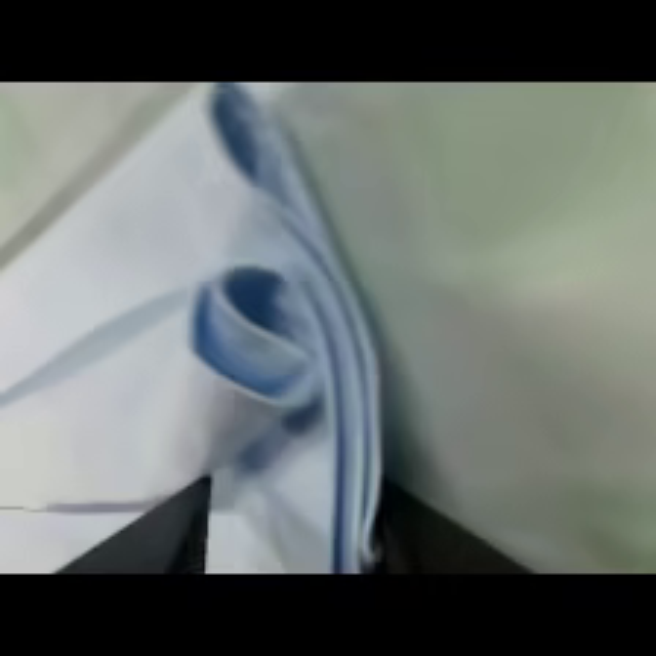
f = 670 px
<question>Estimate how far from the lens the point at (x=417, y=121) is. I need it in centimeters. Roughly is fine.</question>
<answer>roughly 13 centimeters</answer>
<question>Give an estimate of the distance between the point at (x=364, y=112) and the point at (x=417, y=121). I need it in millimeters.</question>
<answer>roughly 12 millimeters</answer>
